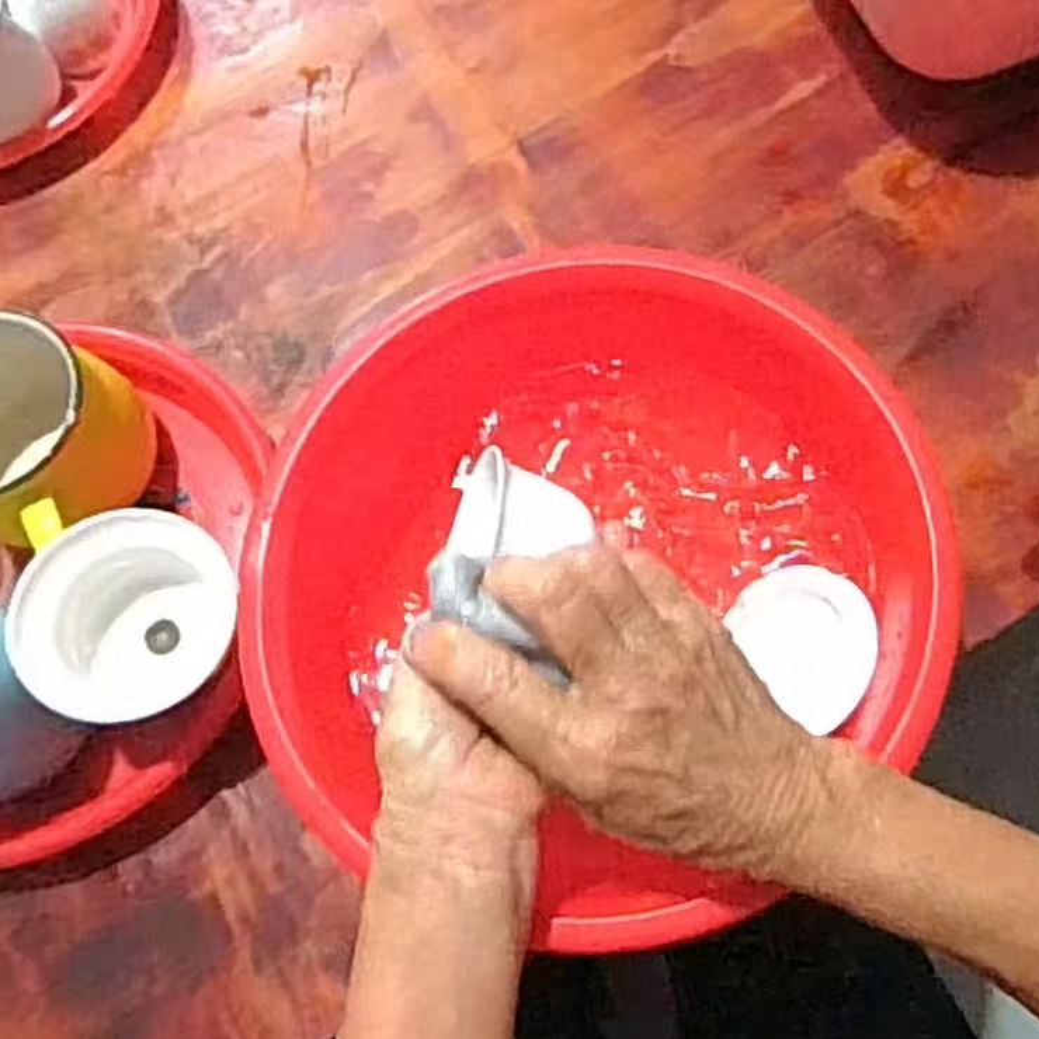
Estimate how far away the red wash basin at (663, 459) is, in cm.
45.3
